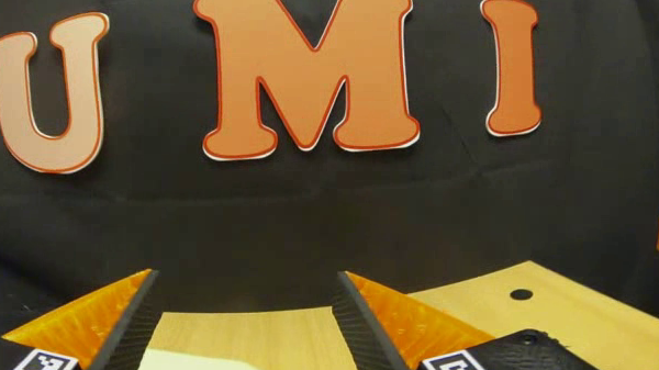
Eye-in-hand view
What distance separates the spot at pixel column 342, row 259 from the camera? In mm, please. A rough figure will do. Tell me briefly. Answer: Somewhere near 682 millimeters.
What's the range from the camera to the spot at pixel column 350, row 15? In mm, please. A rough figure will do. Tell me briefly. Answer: About 544 millimeters from the camera.
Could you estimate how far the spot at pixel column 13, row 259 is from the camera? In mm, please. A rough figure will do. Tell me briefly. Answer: 511 millimeters or so.
